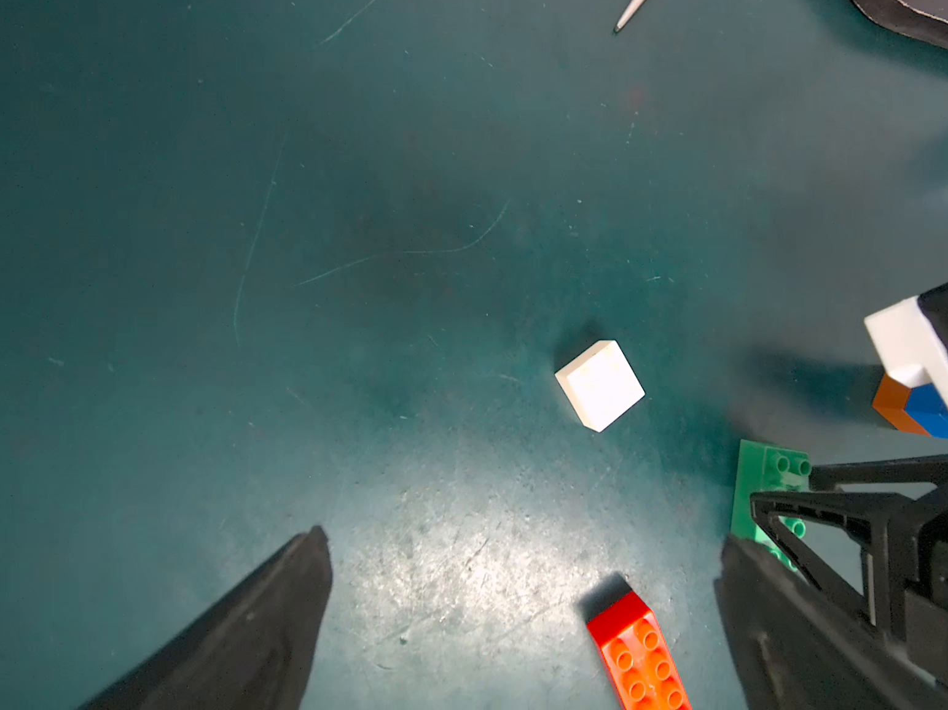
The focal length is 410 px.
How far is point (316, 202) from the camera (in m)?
0.194
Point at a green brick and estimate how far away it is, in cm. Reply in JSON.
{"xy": [774, 468], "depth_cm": 22.8}
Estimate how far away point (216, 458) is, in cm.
17.9
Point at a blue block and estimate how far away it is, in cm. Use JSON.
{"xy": [926, 407], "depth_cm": 24.9}
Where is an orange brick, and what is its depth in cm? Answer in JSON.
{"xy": [626, 634], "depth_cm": 20.4}
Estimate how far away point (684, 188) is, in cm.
24.4
